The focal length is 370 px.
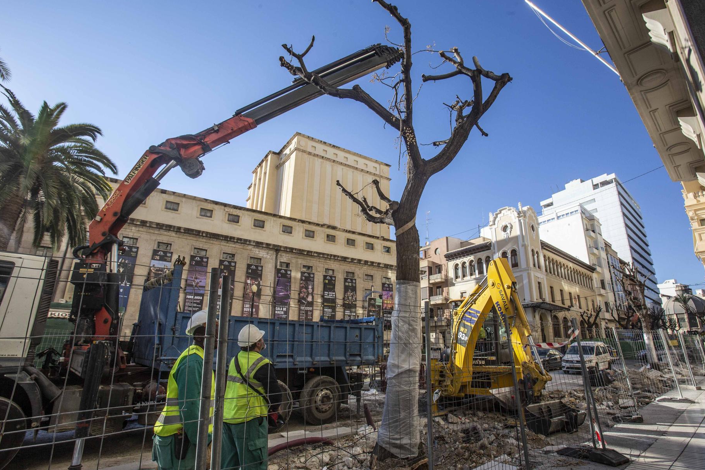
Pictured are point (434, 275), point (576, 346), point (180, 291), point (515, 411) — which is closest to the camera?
point (515, 411)

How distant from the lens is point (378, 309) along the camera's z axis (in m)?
10.9

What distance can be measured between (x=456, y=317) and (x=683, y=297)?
1975 inches

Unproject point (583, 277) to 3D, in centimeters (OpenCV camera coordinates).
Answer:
(2947, 535, 4588)

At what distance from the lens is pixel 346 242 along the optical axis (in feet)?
119

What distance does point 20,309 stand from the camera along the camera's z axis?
18.2ft

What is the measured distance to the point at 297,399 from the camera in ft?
28.5

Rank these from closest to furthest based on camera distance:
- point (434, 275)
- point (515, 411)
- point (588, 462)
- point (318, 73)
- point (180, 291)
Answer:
point (588, 462) < point (515, 411) < point (180, 291) < point (318, 73) < point (434, 275)

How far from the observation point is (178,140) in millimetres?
10625

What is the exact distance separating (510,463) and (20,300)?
7.43 metres

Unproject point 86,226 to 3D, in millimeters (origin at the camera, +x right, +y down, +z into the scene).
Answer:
(-13729, -420, 19419)

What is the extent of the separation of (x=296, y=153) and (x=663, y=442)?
128 ft

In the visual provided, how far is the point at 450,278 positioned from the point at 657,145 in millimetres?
36766

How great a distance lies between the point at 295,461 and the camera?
5.49 m

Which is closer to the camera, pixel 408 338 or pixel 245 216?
pixel 408 338

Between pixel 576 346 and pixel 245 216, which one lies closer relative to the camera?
pixel 576 346

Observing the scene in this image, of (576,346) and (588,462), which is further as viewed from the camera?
(576,346)

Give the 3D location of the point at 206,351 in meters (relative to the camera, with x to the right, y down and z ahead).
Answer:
(-0.99, 0.79, 2.53)

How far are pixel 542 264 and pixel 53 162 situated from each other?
38.1 metres

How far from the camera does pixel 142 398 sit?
705 cm

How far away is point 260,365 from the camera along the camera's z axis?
363 cm

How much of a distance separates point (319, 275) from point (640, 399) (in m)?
25.0

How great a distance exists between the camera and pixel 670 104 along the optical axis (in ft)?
15.3
